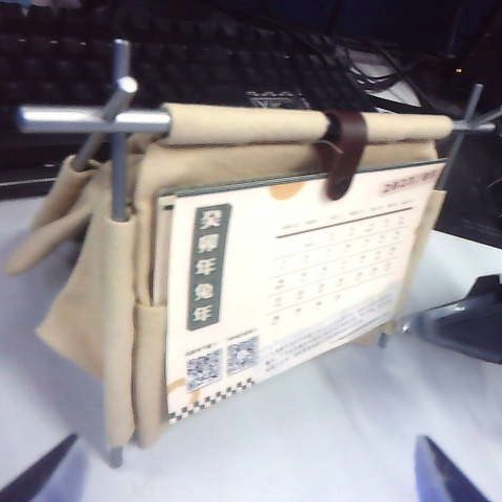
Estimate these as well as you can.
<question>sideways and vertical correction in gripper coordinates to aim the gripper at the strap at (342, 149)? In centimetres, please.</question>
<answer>To line the gripper up with the strap at (342, 149) in its own frame, it should move 3cm to the right and 2cm up.</answer>
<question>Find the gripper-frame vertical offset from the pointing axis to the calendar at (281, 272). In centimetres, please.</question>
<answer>The gripper's vertical error to the calendar at (281, 272), expressed in its own frame, is 4cm down.</answer>
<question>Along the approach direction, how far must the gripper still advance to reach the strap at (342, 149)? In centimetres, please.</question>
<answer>The axial distance from the jaws to the strap at (342, 149) is 13cm.</answer>
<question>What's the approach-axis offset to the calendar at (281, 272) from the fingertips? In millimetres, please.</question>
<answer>The fingertips would draw level with the calendar at (281, 272) after a forward move of 124mm.</answer>
